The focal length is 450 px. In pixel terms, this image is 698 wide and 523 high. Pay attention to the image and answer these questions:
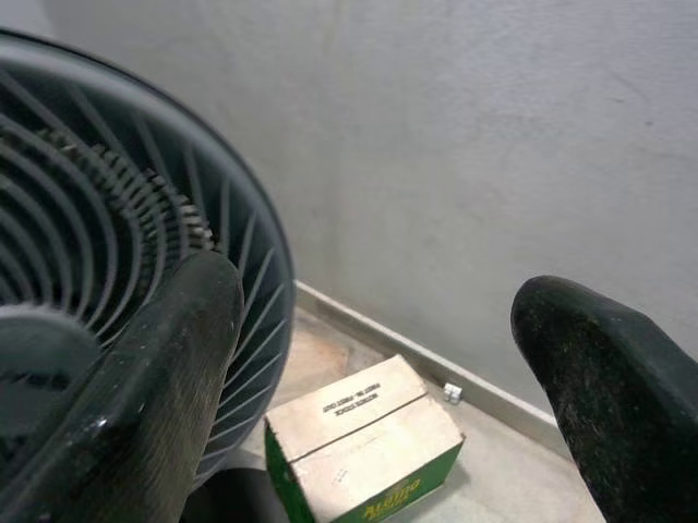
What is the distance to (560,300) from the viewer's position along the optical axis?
0.283ft

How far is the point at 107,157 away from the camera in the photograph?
0.172m

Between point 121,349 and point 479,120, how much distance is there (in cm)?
60.0

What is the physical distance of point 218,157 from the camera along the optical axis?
195 mm

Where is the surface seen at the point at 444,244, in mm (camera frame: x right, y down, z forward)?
(153, -30, 745)

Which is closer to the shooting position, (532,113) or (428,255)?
(532,113)

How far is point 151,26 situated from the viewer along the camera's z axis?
2.790 feet

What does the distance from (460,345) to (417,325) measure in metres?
0.094

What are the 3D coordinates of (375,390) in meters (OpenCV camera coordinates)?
(0.039, 0.223, 0.772)

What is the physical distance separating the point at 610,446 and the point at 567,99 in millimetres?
545

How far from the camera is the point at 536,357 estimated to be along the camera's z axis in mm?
91

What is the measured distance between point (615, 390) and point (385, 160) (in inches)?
26.53

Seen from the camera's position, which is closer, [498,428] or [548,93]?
[548,93]

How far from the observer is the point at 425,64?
0.590m

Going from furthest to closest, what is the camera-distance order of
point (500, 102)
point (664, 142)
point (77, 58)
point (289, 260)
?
1. point (500, 102)
2. point (664, 142)
3. point (289, 260)
4. point (77, 58)

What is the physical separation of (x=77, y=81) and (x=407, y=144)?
559 millimetres

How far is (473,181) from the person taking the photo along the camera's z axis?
645 millimetres

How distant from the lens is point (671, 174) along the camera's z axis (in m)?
0.502

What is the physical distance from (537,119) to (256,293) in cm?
46.6

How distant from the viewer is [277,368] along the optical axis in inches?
9.96

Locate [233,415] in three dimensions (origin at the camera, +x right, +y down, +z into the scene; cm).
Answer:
(-6.8, 8.7, 25.1)

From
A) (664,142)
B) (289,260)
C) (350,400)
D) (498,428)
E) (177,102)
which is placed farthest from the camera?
(498,428)

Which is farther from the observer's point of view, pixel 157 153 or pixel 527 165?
pixel 527 165
